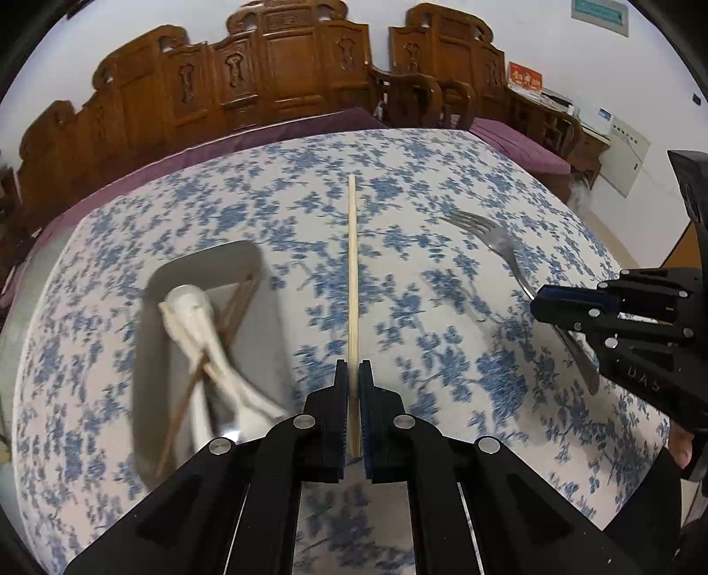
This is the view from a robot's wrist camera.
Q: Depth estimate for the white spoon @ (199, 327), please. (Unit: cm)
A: 21.0 cm
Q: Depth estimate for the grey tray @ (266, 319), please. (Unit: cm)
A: 24.5 cm
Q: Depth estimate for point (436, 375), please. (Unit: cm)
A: 21.4 cm
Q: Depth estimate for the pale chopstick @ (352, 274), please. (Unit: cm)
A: 15.8 cm
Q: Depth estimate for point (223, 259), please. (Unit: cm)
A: 23.9 cm
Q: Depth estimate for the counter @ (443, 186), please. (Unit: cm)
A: 39.2 cm
